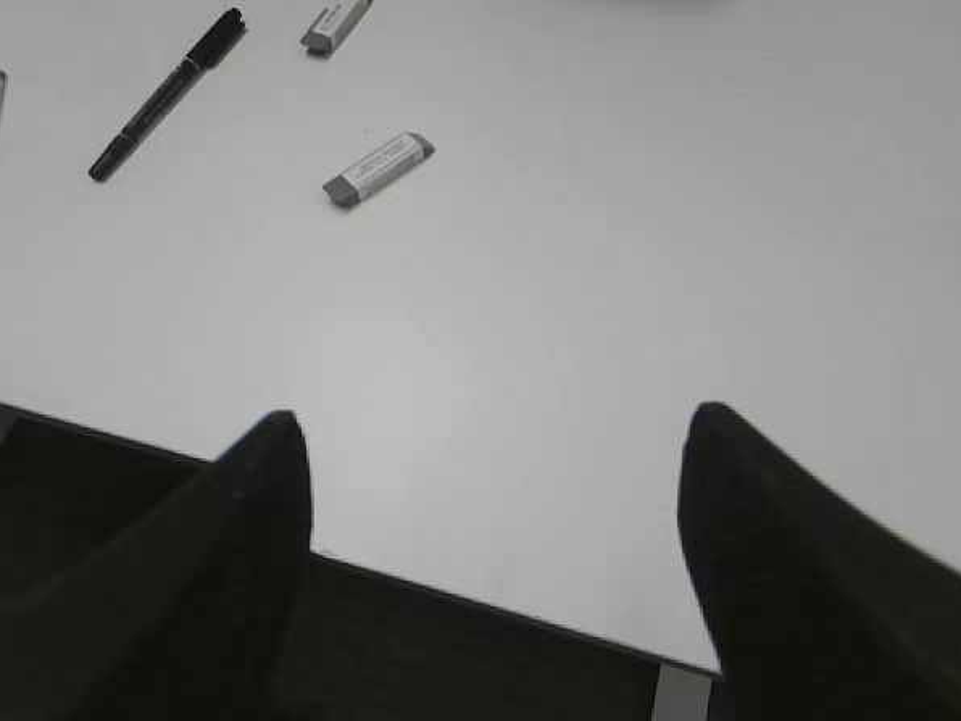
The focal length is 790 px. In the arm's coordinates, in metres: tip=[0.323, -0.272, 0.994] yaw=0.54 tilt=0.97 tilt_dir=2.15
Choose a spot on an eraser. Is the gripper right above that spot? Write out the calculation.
Eraser: pixel (376, 166)
Going straight down, the gripper lands at: (520, 658)
Gap right in the picture ≈ -0.070 m
Gap up in the picture ≈ 0.238 m
Picture right, in the arm's axes = (cos(yaw), sin(yaw)) = (cos(0.54), sin(0.54)) = (0.858, 0.514)
Picture up, in the arm's axes = (-sin(yaw), cos(yaw)) = (-0.514, 0.858)
Move = gap right · picture right + gap up · picture up = -0.070 · (0.858, 0.514) + 0.238 · (-0.514, 0.858) = (-0.182, 0.168) m
Goal = tip + move = (0.323, -0.272) + (-0.182, 0.168) = (0.141, -0.104) m
Length of the move = √((-0.182)² + 0.168²) = 0.248 m
Lined up (within 0.02 m)? 0.248 ≥ 0.02, so no
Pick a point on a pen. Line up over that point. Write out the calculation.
Pen: pixel (165, 92)
Going straight down, the gripper lands at: (520, 658)
Gap right in the picture ≈ -0.192 m
Gap up in the picture ≈ 0.296 m
Picture right, in the arm's axes = (cos(yaw), sin(yaw)) = (cos(0.54), sin(0.54)) = (0.858, 0.514)
Picture up, in the arm's axes = (-sin(yaw), cos(yaw)) = (-0.514, 0.858)
Move = gap right · picture right + gap up · picture up = -0.192 · (0.858, 0.514) + 0.296 · (-0.514, 0.858) = (-0.317, 0.155) m
Goal = tip + move = (0.323, -0.272) + (-0.317, 0.155) = (0.006, -0.117) m
Length of the move = √((-0.317)² + 0.155²) = 0.353 m
Lined up before the move (within 0.02 m)? 0.353 ≥ 0.02, so no
